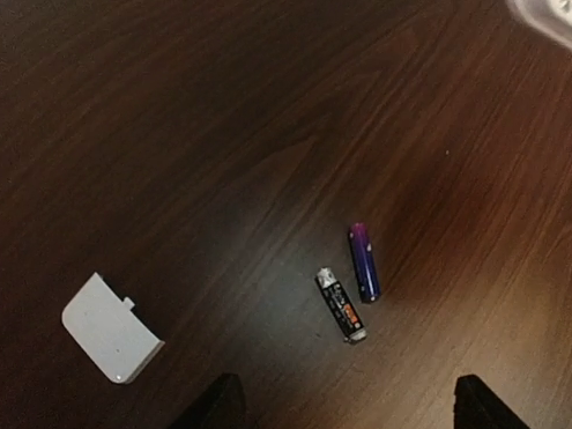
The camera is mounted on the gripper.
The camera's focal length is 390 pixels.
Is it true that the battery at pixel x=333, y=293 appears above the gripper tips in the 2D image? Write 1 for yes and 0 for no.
1.
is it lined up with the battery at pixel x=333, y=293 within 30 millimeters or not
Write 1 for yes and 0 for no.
0
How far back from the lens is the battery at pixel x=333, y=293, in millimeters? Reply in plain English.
The distance between the lens and the battery at pixel x=333, y=293 is 199 millimeters.
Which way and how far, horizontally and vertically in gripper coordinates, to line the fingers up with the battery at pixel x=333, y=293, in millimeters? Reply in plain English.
The in-plane displacement from the gripper axis to the battery at pixel x=333, y=293 amounts to 8 millimeters to the left and 42 millimeters down.
